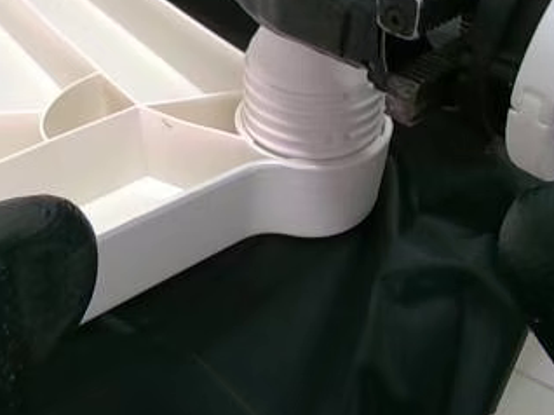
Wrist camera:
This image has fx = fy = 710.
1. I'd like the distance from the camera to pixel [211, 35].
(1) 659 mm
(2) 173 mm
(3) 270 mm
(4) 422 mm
(3) 270 mm
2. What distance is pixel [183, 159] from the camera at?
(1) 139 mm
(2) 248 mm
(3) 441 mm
(2) 248 mm
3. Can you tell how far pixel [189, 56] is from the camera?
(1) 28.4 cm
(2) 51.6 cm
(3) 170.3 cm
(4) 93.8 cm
(1) 28.4 cm
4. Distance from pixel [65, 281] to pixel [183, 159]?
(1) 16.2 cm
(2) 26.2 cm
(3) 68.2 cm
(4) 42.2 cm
(1) 16.2 cm
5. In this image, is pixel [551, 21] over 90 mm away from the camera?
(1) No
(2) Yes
(2) Yes
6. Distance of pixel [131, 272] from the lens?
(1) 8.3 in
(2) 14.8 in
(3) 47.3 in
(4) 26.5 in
(1) 8.3 in
